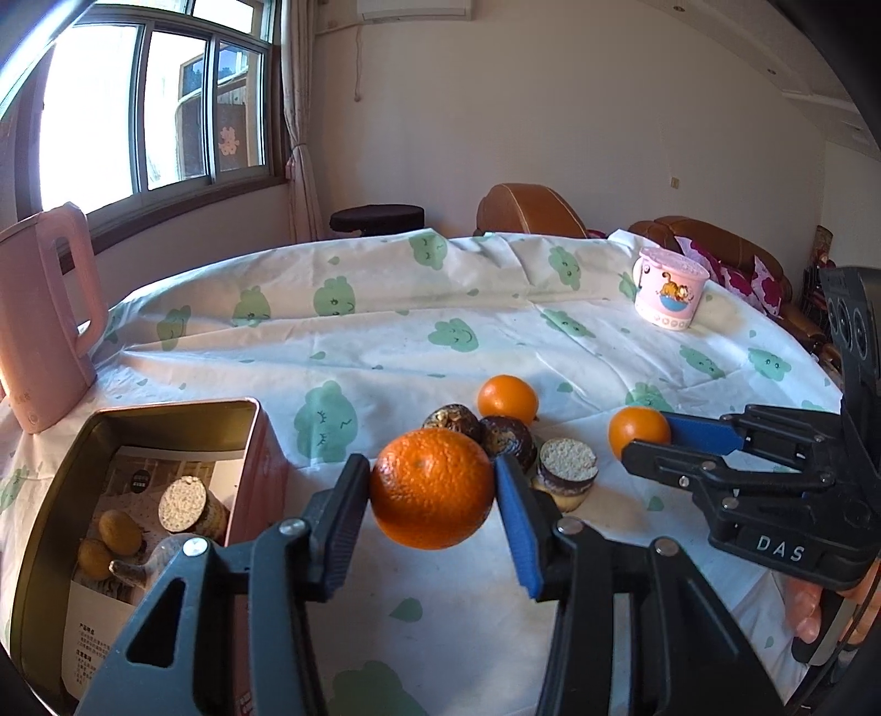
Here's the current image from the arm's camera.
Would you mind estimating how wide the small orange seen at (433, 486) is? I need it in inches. 1.6 inches
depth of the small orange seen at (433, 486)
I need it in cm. 10.3 centimetres
